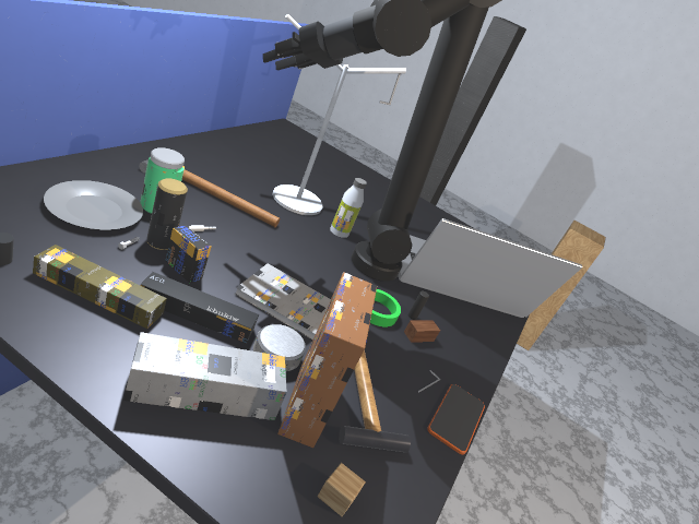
Operator: For the log: distance between the hammer near (370, 419) and the can near (166, 212), in inches?
Robot: 20.7
Operator: How far into the scene is the hammer near (370, 419), counting from the camera, in inches?
Robot: 33.4
Operator: distance camera the spot at (182, 261)
(Unit: inches)
Robot: 39.0
